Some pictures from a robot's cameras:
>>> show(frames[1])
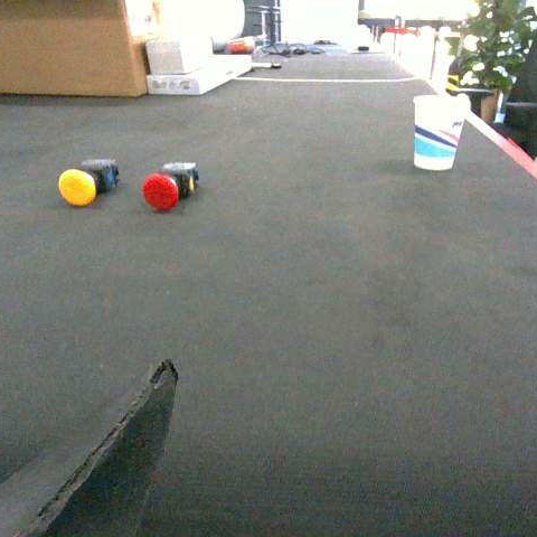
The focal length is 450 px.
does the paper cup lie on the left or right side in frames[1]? Right.
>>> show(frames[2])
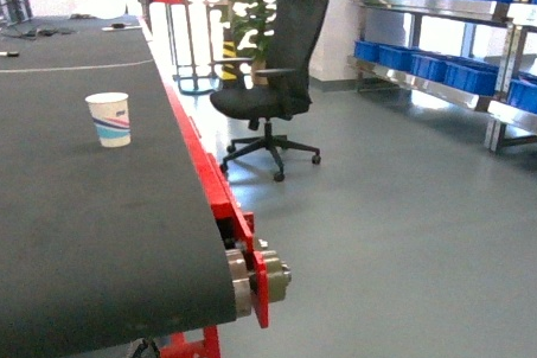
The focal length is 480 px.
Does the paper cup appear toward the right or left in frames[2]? Left.
